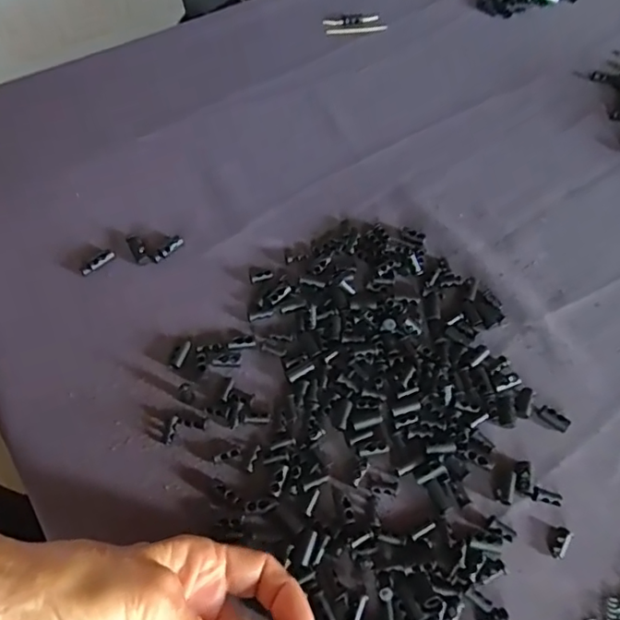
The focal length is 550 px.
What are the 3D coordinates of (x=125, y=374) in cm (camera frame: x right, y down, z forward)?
(-11.5, 4.0, 34.0)

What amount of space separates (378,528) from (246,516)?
72 mm

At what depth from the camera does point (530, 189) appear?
438mm

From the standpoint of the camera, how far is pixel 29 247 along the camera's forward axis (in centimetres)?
45.0

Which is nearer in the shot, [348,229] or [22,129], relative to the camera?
[348,229]

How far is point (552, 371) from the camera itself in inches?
13.90

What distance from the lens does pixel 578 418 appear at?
337mm

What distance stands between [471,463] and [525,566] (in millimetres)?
58

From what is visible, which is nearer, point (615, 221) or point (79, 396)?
point (79, 396)

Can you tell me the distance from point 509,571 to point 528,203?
0.888 feet

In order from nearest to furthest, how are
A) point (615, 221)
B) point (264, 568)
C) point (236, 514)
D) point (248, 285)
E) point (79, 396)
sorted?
1. point (264, 568)
2. point (236, 514)
3. point (79, 396)
4. point (248, 285)
5. point (615, 221)

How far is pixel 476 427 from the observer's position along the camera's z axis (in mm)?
327

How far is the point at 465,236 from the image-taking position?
1.335 ft

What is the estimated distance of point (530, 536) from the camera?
0.993 ft

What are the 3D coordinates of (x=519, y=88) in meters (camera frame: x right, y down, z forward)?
(0.192, -0.203, 0.499)

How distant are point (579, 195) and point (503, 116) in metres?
0.100

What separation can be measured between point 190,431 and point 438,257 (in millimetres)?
209

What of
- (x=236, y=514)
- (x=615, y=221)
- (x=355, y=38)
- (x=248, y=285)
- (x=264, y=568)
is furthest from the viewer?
(x=355, y=38)

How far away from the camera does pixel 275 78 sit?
489 mm

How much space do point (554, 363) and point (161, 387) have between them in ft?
0.824

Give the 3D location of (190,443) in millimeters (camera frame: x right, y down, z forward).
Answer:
(-70, 78, 320)

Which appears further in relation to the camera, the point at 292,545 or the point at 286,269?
the point at 286,269

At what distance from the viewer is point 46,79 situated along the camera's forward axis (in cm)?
47.3
